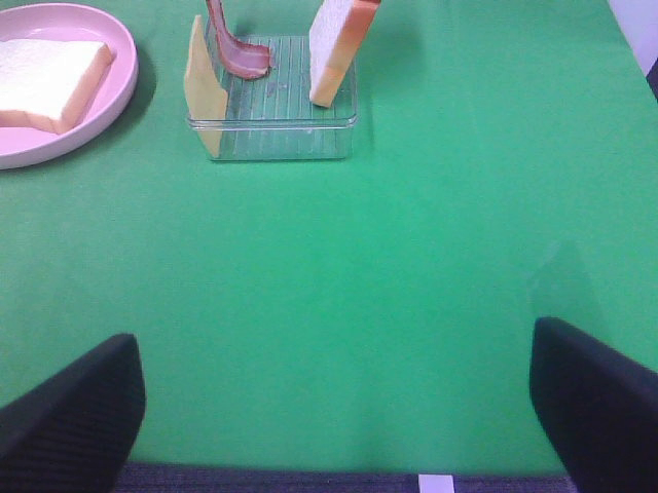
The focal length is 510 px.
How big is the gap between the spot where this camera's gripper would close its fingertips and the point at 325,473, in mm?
213

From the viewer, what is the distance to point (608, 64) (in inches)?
19.62

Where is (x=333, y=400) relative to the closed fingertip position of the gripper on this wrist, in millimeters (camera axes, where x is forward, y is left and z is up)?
(204, -2, -77)

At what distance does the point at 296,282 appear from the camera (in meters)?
0.371

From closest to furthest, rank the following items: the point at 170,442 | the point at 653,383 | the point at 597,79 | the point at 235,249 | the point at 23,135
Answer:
the point at 653,383, the point at 170,442, the point at 235,249, the point at 23,135, the point at 597,79

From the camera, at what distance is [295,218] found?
0.404 meters

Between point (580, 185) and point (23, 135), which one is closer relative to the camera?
point (580, 185)

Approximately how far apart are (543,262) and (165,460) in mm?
286

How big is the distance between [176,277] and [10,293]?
0.116 m

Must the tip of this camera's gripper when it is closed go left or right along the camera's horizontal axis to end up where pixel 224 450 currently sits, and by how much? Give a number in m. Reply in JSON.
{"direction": "left", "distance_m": 0.063}

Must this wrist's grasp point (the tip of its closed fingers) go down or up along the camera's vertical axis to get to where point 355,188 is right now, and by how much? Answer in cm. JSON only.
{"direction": "up", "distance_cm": 6.3}

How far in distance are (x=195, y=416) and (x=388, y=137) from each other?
0.271 metres

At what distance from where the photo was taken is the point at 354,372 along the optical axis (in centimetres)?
33.4

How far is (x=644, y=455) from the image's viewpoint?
8.2 cm

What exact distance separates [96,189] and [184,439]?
21.8 centimetres

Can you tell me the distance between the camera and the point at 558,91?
18.81 inches

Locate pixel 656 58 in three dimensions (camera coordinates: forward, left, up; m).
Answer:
(0.482, -0.304, 0.158)

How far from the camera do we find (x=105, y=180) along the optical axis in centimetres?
42.8

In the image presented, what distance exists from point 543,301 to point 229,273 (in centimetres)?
22.3

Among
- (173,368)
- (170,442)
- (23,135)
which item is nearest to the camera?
(170,442)

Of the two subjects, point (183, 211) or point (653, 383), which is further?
point (183, 211)

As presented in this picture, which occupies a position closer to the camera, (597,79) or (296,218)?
(296,218)

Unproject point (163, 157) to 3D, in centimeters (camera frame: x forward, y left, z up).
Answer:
(44.0, 14.1, 6.0)

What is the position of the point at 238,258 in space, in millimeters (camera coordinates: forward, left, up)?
(383, 68, -23)

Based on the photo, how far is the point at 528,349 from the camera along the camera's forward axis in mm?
340

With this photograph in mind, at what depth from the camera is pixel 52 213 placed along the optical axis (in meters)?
0.409

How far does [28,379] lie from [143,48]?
0.336m
